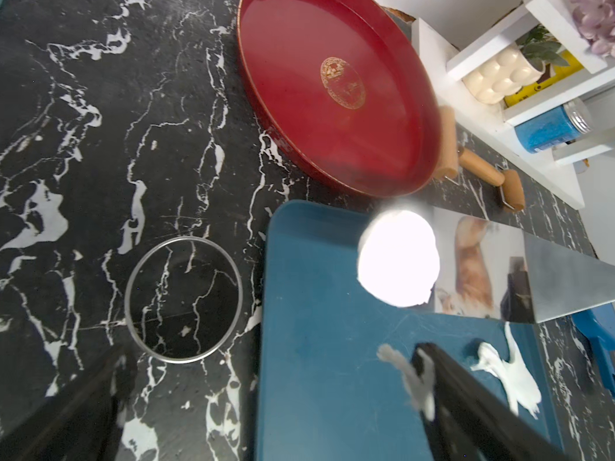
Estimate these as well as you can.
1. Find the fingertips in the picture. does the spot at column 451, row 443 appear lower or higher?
Lower
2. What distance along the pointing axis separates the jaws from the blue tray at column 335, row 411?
7.0 centimeters
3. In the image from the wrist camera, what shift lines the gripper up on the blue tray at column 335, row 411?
Right: 4.7 centimeters, down: 15.9 centimeters
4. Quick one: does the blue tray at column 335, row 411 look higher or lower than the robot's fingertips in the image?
Lower
